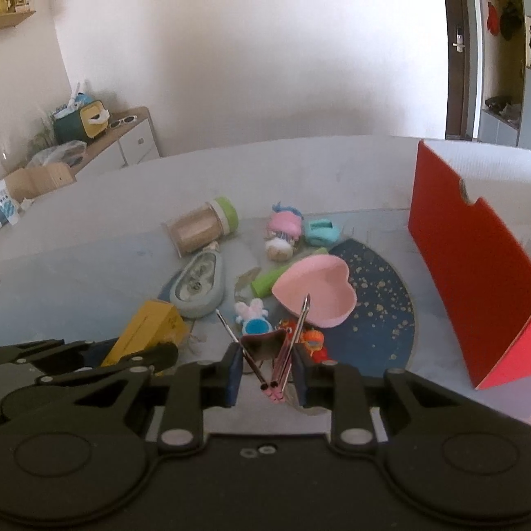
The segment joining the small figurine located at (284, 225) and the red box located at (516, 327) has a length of 22.9cm.
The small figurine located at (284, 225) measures 3.4cm across.
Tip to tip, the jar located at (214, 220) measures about 7.4cm.
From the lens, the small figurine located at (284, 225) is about 30.2cm away.
